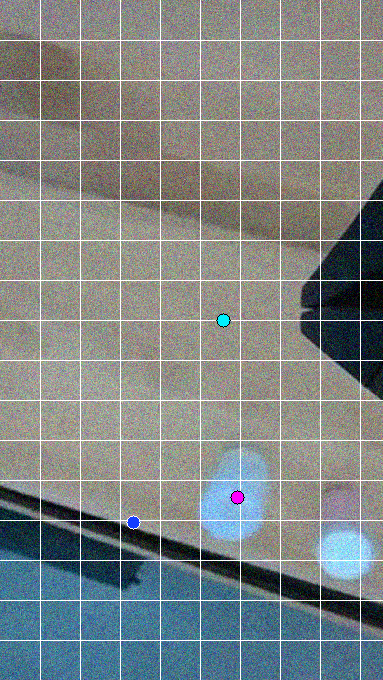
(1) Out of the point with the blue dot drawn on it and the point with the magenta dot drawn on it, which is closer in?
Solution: point with the magenta dot drawn on it
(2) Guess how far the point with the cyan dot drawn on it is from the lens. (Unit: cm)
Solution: 32.6
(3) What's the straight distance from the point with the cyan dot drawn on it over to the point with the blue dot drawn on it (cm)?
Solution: 14.4
